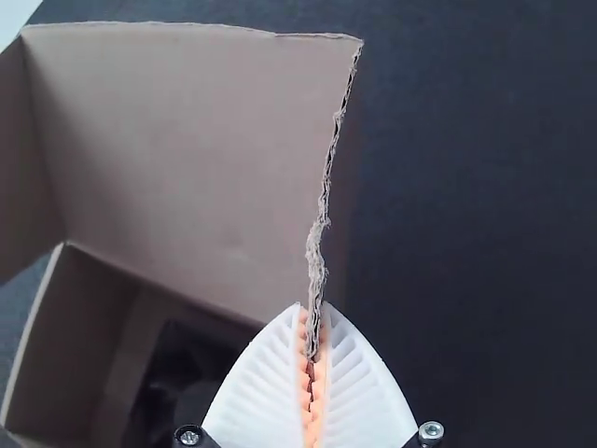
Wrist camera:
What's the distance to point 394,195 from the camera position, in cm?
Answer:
about 32.6 cm
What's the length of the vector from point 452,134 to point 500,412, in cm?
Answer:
about 18.5 cm
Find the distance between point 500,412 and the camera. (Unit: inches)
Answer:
about 10.3 in
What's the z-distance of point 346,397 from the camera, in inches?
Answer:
about 4.4 in
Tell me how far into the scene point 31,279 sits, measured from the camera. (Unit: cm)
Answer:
about 37.0 cm
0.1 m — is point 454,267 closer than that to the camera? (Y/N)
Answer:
N
